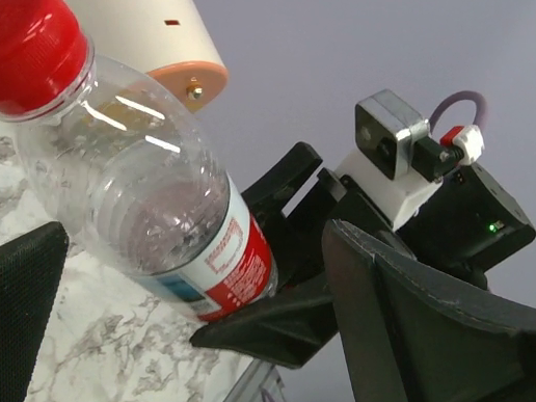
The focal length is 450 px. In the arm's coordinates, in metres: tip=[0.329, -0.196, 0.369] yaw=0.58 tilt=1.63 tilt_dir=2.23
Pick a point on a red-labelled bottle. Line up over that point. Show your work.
Red-labelled bottle: at (129, 179)
Spot straight below the gripper: left of the picture
Offset right in the picture ≈ -0.018 m (measured parallel to the ground, though from here the point appears right of the landing spot)
Offset up in the picture ≈ 0.019 m
Picture right, in the arm's axes = (cos(yaw), sin(yaw)) = (cos(0.58), sin(0.58)) = (0.836, 0.548)
Picture up, in the arm's axes = (-sin(yaw), cos(yaw)) = (-0.548, 0.836)
Move = offset right × picture right + offset up × picture up = -0.018 × (0.836, 0.548) + 0.019 × (-0.548, 0.836) = (-0.025, 0.006) m
New position = tip + move = (0.329, -0.196) + (-0.025, 0.006) = (0.304, -0.190) m
Length of the move = √((-0.025)² + 0.006²) = 0.026 m
Lined up to begin with (within 0.02 m)? 0.026 ≥ 0.02, so no
